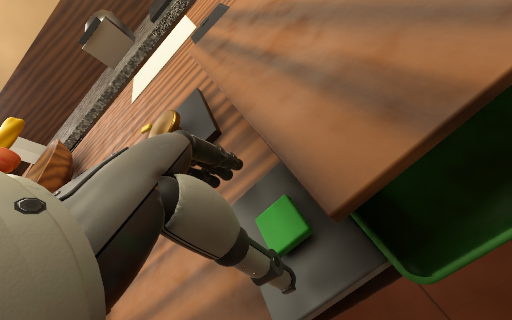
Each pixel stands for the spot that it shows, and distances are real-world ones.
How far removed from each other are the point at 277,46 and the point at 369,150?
0.425 ft

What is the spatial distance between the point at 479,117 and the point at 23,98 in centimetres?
295.7

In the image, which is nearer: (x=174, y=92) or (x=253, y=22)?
(x=253, y=22)

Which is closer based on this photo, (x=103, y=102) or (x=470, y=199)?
(x=470, y=199)

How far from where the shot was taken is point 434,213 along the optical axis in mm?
128

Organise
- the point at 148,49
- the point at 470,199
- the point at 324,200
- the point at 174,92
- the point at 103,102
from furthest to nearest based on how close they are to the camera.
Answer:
the point at 103,102
the point at 148,49
the point at 174,92
the point at 470,199
the point at 324,200

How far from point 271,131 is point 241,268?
77 mm

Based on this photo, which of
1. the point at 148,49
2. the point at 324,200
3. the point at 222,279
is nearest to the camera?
the point at 324,200

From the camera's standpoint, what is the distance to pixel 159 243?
284 mm

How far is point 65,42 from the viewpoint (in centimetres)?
174.8

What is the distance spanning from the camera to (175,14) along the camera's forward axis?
113.7 centimetres

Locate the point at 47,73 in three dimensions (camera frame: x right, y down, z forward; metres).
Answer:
(-1.900, -0.788, 1.832)

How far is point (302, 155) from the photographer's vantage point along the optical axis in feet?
0.34

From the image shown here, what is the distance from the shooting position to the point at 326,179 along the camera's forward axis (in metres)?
0.09

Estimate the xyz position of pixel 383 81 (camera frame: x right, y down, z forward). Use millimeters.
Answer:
(62, -38, 98)

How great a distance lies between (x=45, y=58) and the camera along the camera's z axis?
176.4cm

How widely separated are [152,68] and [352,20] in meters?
0.79

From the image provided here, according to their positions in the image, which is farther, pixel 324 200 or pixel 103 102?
pixel 103 102

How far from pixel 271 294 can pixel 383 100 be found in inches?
5.23

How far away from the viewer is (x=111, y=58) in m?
1.38

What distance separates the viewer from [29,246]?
0.105 ft

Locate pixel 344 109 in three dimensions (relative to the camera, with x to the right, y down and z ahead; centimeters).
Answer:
(4.5, -2.6, 10.3)

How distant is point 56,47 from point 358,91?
2603 mm
